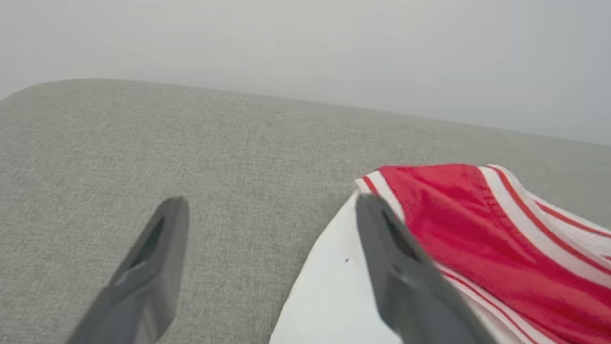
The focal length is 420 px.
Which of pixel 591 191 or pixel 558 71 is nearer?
pixel 591 191

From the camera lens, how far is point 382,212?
0.10 meters

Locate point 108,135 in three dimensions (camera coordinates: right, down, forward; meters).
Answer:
(-0.163, -0.029, 0.338)

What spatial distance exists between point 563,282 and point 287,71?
434mm

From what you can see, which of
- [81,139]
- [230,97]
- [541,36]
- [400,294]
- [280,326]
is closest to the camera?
[400,294]

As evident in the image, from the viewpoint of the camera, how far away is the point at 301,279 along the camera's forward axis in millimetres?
233

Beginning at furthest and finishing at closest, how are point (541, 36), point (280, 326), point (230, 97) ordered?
point (541, 36) → point (230, 97) → point (280, 326)

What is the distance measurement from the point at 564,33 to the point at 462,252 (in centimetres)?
44.7

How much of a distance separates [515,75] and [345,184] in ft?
1.32

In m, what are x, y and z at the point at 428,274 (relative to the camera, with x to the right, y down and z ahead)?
(0.022, 0.018, 0.079)

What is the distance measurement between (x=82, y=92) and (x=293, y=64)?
28.0cm

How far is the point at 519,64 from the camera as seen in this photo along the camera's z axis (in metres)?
0.58

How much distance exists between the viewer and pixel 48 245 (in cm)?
24.2

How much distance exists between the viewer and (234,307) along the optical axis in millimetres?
224

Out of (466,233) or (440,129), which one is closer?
(466,233)

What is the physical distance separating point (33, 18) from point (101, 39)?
9.6cm

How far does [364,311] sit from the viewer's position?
0.22 m

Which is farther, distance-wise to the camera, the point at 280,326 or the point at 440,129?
the point at 440,129

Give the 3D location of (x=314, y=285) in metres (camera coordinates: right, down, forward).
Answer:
(0.004, 0.060, 0.230)

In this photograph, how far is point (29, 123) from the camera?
1.139ft

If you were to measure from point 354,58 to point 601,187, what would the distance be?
327 mm

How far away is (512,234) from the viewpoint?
0.817 ft

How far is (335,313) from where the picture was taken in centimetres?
22.0
